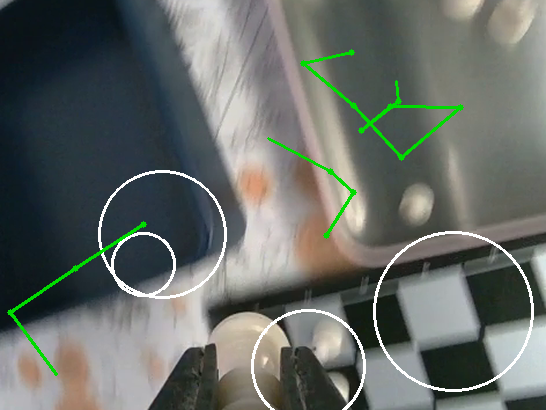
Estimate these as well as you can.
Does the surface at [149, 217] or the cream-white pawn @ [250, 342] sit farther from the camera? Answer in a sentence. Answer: Of the surface at [149, 217] and the cream-white pawn @ [250, 342], the one with the larger depth is the surface at [149, 217].
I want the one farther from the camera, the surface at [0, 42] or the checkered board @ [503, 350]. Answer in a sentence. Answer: Comparing how far the surface at [0, 42] and the checkered board @ [503, 350] are from the camera, the farther is the surface at [0, 42].
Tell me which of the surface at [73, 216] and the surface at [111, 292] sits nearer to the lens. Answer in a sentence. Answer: The nearer to the camera, of the surface at [73, 216] and the surface at [111, 292], is the surface at [111, 292].
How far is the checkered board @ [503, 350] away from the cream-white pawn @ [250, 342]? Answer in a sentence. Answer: The straight-line distance between the checkered board @ [503, 350] and the cream-white pawn @ [250, 342] is 18.9 cm.
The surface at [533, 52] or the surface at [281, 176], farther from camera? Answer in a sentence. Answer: Ranking the surface at [533, 52] and the surface at [281, 176] by depth, the farther comes out as the surface at [281, 176].
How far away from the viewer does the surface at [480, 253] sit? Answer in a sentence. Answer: As far as I can tell, the surface at [480, 253] is 25.4 cm from the camera.
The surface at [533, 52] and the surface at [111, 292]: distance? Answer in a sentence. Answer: A string stretched from the surface at [533, 52] to the surface at [111, 292] would measure 25.4 cm.
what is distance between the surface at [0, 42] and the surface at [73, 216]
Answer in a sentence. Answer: The direct distance between the surface at [0, 42] and the surface at [73, 216] works out to 12.4 cm.
